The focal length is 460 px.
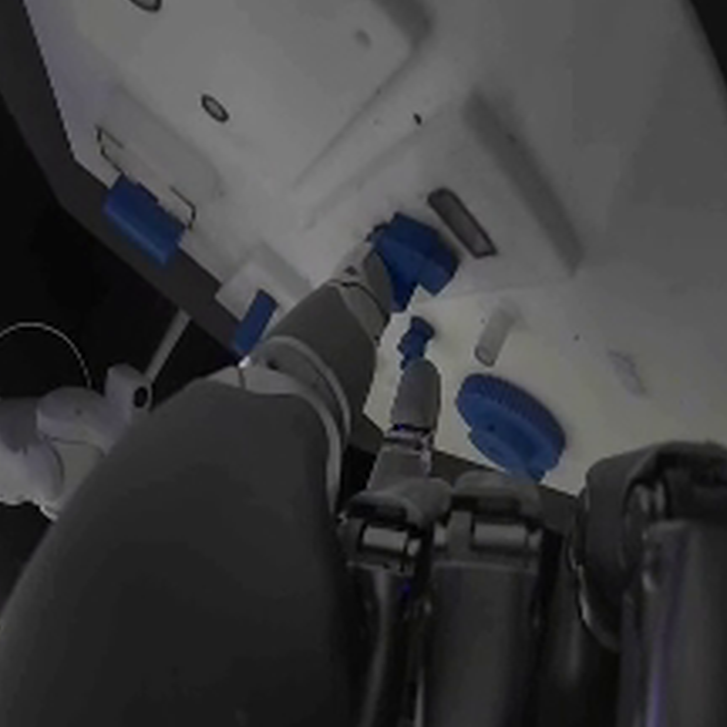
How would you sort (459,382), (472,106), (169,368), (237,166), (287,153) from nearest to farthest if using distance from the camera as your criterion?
1. (472,106)
2. (287,153)
3. (237,166)
4. (459,382)
5. (169,368)

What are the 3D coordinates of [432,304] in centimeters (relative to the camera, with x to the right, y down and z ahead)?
(3.1, -2.1, 20.7)

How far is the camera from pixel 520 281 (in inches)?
5.59

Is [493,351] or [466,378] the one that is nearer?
[493,351]

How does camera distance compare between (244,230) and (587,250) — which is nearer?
(587,250)

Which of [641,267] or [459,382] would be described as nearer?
[641,267]

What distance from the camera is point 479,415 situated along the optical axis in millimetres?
230

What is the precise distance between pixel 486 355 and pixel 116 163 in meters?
0.219

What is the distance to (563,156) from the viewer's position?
0.108 meters

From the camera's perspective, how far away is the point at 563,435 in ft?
0.720

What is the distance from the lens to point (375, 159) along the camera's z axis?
0.498 feet

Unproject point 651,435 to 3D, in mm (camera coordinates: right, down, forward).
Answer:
(118, 20, 168)

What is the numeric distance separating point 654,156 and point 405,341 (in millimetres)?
143

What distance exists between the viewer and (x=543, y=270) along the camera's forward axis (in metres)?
0.130

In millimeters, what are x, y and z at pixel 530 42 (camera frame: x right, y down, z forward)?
(38, -56, 90)

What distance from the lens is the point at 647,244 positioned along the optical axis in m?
0.109

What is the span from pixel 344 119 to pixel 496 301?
8.1 cm

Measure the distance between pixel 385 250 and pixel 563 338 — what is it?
0.233ft

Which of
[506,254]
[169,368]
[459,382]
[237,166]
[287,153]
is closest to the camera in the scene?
[506,254]

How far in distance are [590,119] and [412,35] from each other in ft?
0.141

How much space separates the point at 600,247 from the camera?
0.121 m

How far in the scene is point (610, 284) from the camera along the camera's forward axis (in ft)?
0.422

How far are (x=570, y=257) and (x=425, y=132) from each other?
0.161 feet
